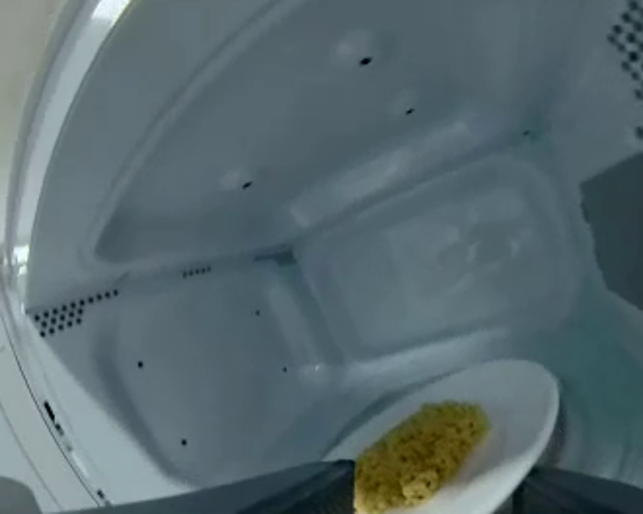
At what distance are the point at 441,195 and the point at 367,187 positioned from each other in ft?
0.237

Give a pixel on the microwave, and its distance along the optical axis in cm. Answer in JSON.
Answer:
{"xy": [441, 240], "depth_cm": 27.8}

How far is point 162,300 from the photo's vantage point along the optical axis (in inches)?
9.55

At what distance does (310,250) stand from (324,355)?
0.127 metres

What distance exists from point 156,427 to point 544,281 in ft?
1.140

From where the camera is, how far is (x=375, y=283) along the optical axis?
0.321 m

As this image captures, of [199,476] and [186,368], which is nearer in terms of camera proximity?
[199,476]

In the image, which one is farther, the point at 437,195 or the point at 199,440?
the point at 437,195

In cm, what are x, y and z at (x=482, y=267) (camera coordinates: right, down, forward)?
(15.5, 0.6, 26.0)

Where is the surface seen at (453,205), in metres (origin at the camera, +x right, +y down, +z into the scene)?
(0.124, -0.054, 0.269)

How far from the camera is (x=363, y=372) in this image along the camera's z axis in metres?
0.334

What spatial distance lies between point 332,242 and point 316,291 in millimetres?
63

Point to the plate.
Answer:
[515,415]

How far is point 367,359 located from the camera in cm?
33.8

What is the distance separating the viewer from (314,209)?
0.310 metres

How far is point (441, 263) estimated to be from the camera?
0.922 ft

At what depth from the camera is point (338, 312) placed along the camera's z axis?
350mm

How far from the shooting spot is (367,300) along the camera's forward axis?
329mm
